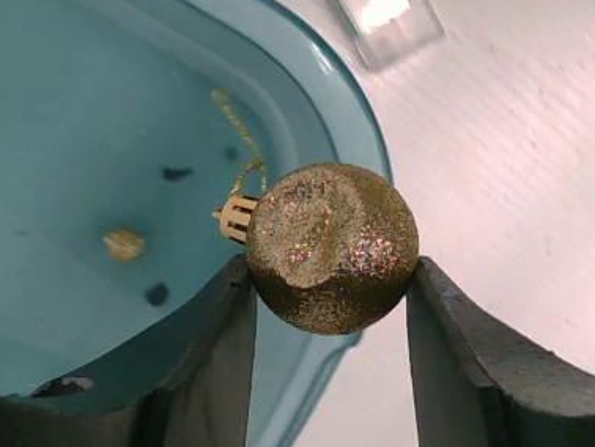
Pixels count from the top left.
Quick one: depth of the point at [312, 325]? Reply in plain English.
The depth is 13.3 cm.
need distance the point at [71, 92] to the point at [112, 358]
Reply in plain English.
Around 20.0 cm.
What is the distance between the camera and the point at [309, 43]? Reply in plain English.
Roughly 18.0 cm from the viewpoint.
